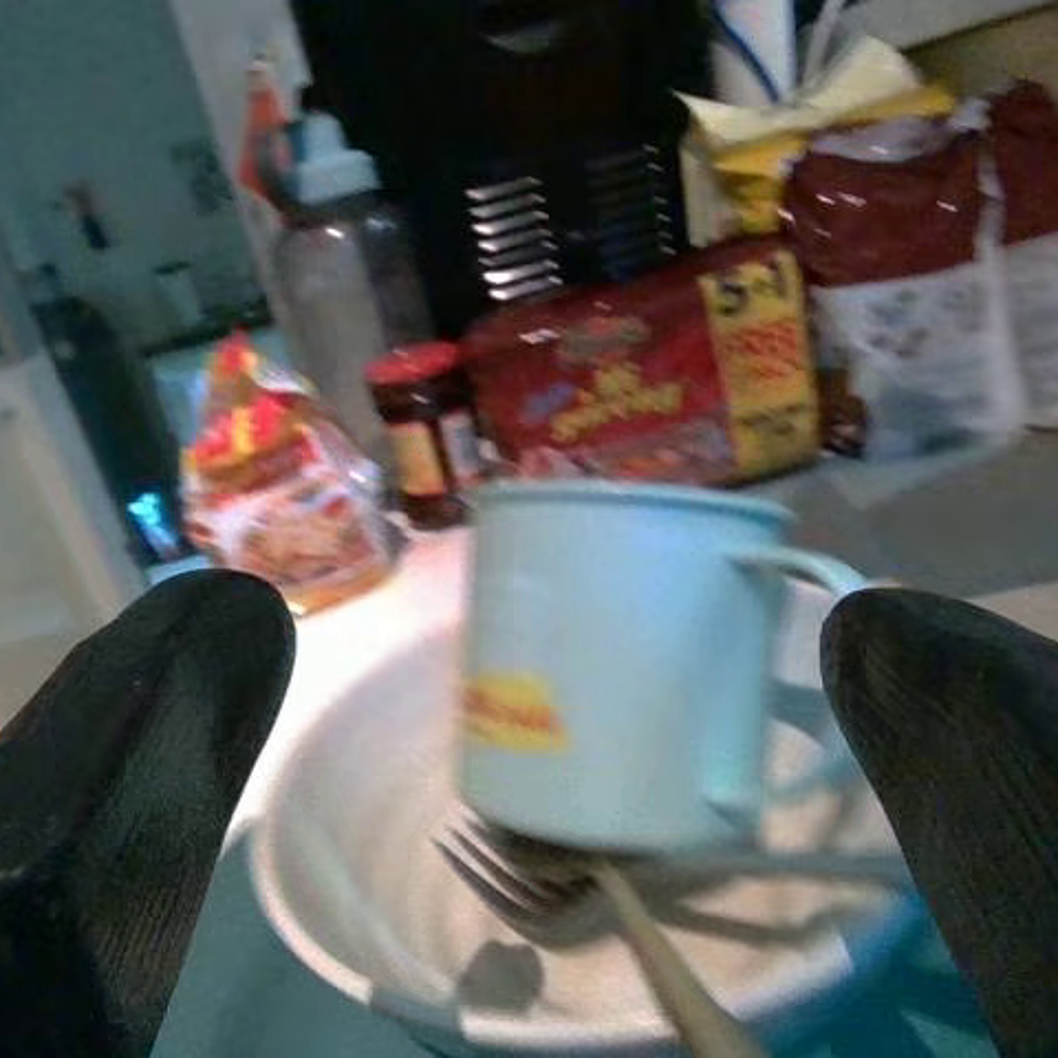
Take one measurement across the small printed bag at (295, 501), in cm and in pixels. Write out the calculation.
Actual size: about 12.8 cm
Edges: (199, 428), (389, 572)
Apparent size = sqrt((389 - 199)^2 + (572 - 428)^2) = 238 px
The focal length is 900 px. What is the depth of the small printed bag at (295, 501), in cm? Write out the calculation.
Depth = focal length * actual size / apparent size = 900 * 12.8 / 238 = 48.4 cm
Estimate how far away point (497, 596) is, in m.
0.208
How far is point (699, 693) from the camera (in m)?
0.198
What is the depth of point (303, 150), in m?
0.549
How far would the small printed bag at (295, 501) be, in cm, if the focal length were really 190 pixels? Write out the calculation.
Depth = focal length * actual size / apparent size = 190 * 12.8 / 238 = 10.2 cm
